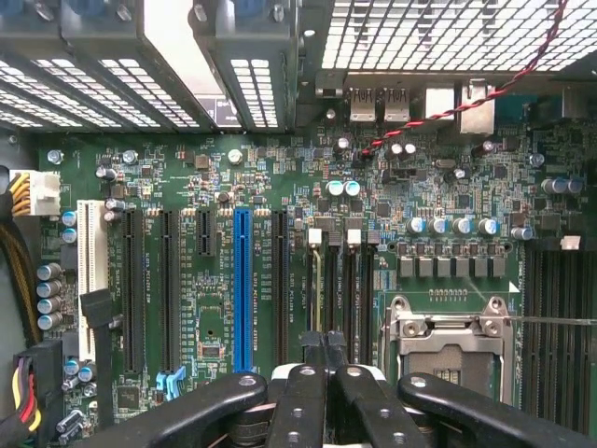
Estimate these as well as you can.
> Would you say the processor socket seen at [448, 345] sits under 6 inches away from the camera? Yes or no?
no
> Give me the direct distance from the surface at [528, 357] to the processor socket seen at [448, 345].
around 1.9 inches
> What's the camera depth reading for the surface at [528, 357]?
around 8.2 inches
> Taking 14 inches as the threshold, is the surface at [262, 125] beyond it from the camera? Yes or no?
no
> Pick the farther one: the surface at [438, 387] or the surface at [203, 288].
the surface at [203, 288]
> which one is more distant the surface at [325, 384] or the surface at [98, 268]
the surface at [98, 268]
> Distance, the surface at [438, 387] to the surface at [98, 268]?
around 6.9 inches
